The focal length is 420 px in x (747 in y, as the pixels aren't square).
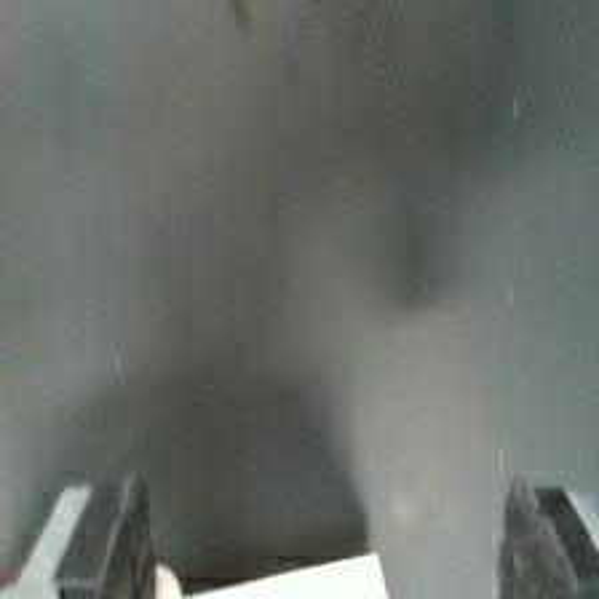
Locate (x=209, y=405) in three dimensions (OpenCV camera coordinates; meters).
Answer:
(-0.028, 0.019, 0.126)

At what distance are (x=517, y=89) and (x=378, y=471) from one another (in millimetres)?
74

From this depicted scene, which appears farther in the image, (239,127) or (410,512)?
(410,512)

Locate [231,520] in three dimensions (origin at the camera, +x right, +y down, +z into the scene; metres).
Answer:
(-0.023, 0.040, 0.133)

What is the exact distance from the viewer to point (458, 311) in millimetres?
126

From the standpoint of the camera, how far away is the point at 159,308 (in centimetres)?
12.0

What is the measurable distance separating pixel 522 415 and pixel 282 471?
0.08 meters

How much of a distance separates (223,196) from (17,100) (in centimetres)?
5.3

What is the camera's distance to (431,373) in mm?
129

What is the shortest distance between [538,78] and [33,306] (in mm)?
143

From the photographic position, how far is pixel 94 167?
4.40 inches

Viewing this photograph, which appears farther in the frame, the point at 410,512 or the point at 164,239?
the point at 410,512

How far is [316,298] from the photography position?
122mm

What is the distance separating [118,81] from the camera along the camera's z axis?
4.27 inches

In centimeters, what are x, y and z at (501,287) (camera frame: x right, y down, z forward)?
(5.9, -0.1, 12.6)

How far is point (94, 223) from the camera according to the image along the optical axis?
0.11 m

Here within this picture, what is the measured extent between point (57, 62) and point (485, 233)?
118 millimetres

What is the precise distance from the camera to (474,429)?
13.3 centimetres

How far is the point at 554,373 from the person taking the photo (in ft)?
0.43

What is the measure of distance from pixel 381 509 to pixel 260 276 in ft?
0.19

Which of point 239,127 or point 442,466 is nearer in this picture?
point 239,127
